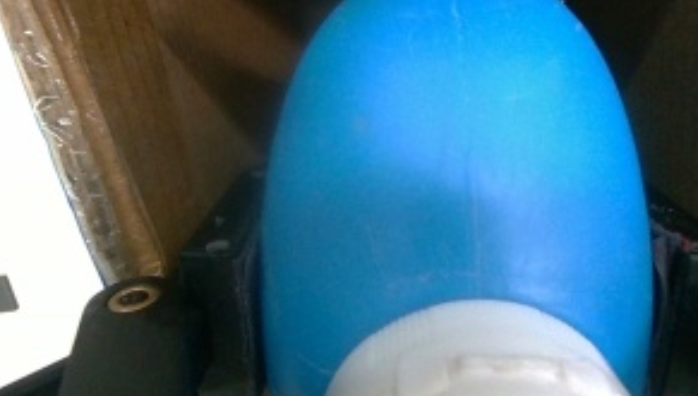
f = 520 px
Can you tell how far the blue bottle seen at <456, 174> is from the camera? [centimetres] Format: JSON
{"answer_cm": 7}
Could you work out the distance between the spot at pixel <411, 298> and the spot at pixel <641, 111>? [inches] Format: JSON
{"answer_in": 3}
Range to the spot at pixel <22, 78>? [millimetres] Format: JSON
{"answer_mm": 64}
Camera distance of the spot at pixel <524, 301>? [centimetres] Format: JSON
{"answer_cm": 7}
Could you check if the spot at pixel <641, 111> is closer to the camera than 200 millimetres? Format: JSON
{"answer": true}
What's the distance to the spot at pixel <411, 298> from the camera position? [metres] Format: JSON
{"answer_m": 0.07}
